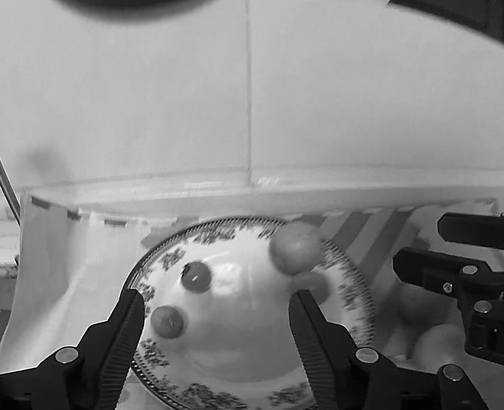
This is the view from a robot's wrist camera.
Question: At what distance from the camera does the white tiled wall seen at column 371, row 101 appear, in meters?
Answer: 0.303 m

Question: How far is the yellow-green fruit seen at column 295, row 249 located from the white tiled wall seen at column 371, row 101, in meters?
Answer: 0.178 m

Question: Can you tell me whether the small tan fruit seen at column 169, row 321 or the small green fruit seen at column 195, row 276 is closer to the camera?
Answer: the small tan fruit

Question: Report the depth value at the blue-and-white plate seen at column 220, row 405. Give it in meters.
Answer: 0.179 m

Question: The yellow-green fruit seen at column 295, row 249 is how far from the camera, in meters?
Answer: 0.265 m

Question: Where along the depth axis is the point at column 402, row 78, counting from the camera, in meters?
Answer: 0.289 m

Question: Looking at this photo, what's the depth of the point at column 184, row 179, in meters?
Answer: 0.331 m

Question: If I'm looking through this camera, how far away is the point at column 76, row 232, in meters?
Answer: 0.288 m

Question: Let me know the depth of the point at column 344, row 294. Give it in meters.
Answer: 0.263 m

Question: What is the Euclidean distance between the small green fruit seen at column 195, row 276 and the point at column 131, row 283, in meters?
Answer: 0.061 m

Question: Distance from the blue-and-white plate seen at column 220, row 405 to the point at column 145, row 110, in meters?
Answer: 0.264 m

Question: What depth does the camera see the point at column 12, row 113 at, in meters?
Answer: 0.251 m

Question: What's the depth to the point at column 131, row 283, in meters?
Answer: 0.260 m

